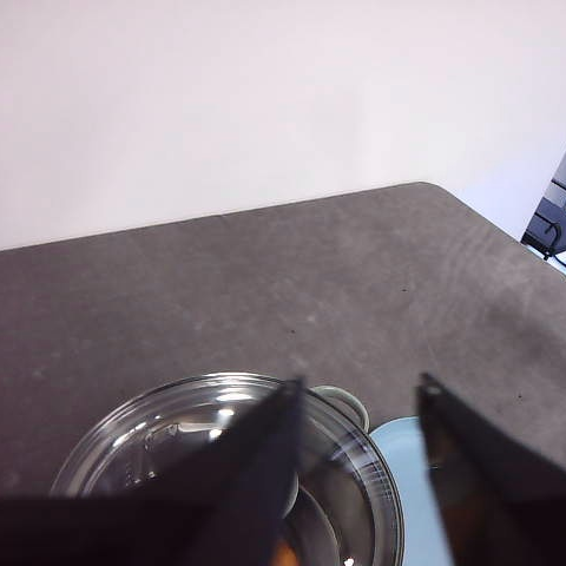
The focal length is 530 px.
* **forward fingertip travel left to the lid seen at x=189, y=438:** 24.4cm
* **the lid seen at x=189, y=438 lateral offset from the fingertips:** Left: 13.7cm
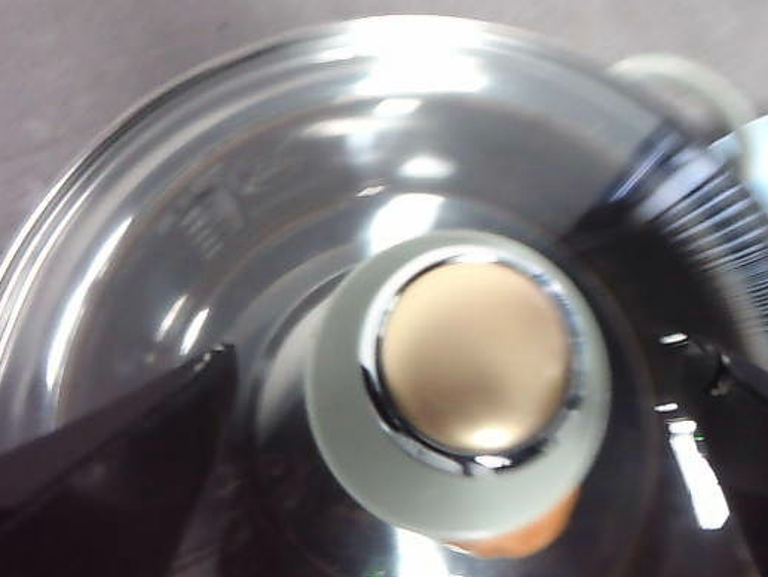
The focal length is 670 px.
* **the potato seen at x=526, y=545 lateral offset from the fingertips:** Right: 1.5cm
